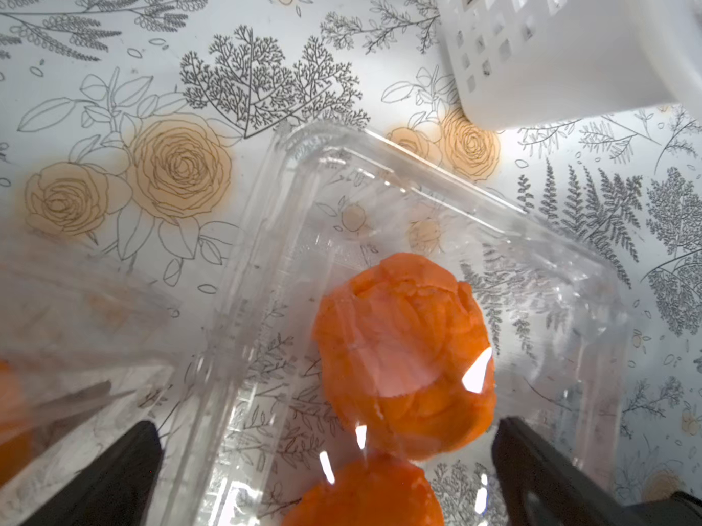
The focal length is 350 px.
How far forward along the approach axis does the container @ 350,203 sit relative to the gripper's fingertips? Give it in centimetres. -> roughly 8.9 centimetres
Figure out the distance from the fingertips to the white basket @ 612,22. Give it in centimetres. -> roughly 12.9 centimetres
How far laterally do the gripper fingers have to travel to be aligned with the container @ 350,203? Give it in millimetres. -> right by 13 millimetres
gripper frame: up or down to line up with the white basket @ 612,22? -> up
